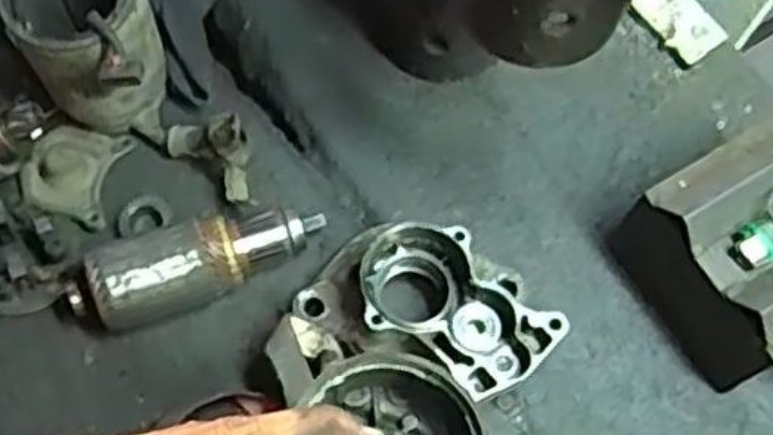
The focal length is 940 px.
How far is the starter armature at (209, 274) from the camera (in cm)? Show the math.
Opposite edges: (69, 303), (325, 224)
Real size ≈ 16.6 cm
Apparent size = √((325 - 69)² + (303 - 224)²) = 268 px
Distance = focal length · real size / apparent size = 940 · 16.6 / 268 = 58.2 cm
